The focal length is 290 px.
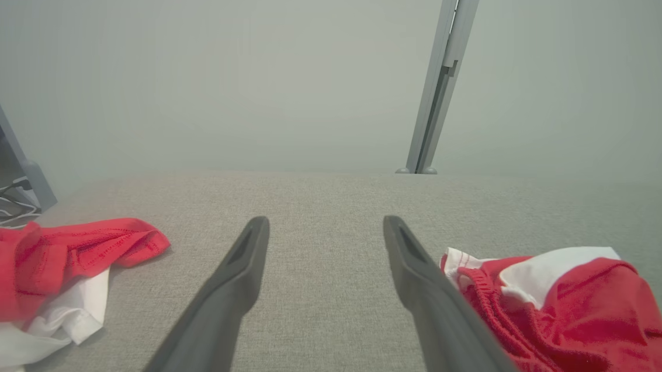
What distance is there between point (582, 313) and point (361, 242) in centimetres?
17.8

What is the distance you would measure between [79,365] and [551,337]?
12.25 inches

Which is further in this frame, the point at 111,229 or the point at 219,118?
the point at 219,118

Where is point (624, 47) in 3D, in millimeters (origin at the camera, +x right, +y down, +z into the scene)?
(656, -313, 616)

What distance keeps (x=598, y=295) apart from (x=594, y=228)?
0.669 feet

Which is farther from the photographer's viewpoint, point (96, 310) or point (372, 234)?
point (372, 234)

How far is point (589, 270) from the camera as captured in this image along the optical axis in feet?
0.640

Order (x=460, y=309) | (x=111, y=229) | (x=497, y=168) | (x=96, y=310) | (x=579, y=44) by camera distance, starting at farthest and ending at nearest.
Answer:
1. (x=497, y=168)
2. (x=579, y=44)
3. (x=111, y=229)
4. (x=96, y=310)
5. (x=460, y=309)

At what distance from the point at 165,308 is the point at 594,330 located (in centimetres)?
29.9

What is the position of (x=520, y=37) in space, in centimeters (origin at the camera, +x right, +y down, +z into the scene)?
(40.5, -31.8, 61.3)

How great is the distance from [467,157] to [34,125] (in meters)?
1.065

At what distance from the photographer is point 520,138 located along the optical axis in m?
0.725

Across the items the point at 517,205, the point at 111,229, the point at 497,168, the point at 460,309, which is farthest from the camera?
the point at 497,168

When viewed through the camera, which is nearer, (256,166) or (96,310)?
(96,310)

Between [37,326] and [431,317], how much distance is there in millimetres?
240

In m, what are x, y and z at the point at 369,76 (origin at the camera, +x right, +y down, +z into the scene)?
(0.085, -0.239, 0.643)

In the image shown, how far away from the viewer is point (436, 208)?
35.1 cm

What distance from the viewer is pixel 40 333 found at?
165 millimetres

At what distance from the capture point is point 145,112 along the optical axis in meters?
0.652

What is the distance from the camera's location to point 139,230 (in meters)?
0.265

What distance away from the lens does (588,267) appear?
0.197 m

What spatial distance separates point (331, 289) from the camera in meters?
0.234

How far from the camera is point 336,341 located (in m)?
0.196
